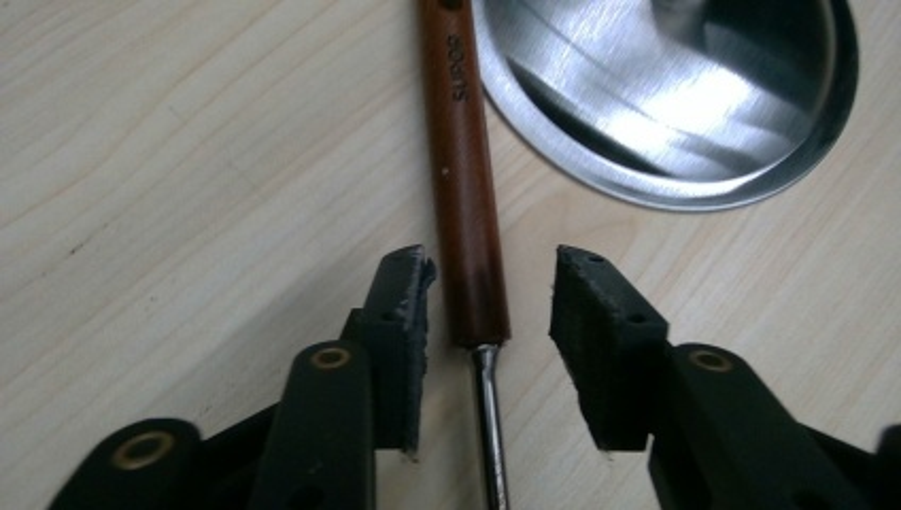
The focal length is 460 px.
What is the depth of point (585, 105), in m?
0.152
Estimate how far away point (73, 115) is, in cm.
13.8
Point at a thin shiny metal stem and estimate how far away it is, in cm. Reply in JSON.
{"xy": [485, 351], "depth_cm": 12.7}
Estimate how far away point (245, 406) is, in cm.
12.7
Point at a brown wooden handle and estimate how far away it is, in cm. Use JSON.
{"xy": [455, 103], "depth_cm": 13.7}
